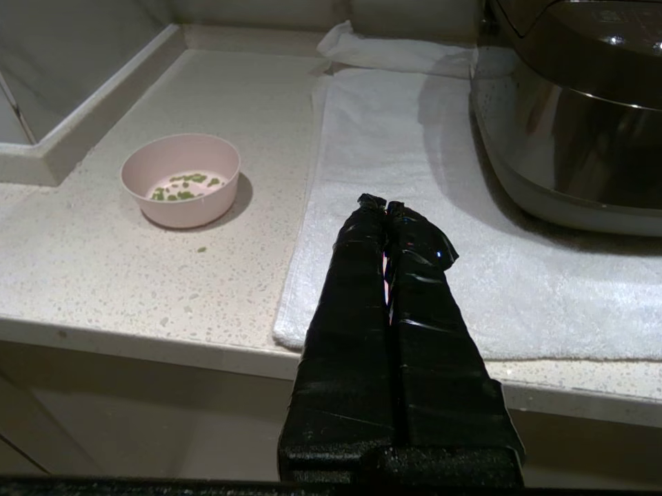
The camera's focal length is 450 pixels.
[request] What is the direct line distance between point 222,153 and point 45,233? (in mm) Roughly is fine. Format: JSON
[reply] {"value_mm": 197}
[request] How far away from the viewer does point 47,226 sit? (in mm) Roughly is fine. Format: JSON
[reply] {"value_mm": 465}
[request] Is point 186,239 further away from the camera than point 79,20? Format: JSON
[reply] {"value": false}
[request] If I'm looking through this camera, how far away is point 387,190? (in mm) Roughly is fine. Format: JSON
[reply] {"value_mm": 495}
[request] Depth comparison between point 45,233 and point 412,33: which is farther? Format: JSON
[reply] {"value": "point 412,33"}
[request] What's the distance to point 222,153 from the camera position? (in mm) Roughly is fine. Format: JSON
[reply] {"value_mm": 505}
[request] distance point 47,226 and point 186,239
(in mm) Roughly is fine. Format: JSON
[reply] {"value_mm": 148}
